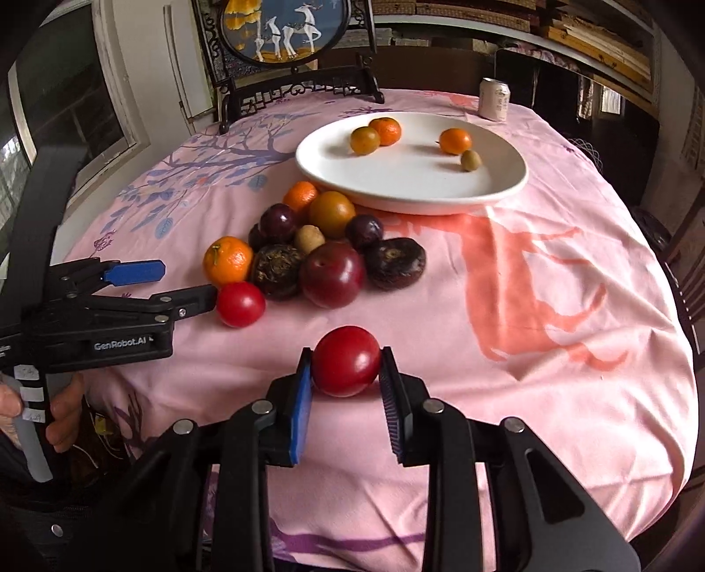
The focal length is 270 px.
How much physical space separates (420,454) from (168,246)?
0.960 ft

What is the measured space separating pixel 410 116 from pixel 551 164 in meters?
0.223

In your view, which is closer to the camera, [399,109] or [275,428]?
[275,428]

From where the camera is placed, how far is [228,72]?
1.175m

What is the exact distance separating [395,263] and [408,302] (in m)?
0.027

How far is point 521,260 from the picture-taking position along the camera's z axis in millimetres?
182

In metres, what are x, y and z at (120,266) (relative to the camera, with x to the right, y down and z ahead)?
(-0.183, -0.017, 0.160)

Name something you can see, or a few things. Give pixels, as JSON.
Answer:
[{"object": "white plate", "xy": [440, 193]}]

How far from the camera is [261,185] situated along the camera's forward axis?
11.51 inches

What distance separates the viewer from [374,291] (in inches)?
7.12

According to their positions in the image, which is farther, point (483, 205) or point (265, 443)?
point (483, 205)

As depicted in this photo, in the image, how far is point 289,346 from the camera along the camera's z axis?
0.159 meters

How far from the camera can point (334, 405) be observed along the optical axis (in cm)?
12.3

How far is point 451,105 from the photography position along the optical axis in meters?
0.487

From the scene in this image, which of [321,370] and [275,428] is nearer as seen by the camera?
[275,428]

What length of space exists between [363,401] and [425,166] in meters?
0.257

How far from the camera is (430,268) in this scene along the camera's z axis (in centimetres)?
18.8

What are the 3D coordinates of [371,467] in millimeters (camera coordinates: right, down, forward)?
(10, 81, 102)
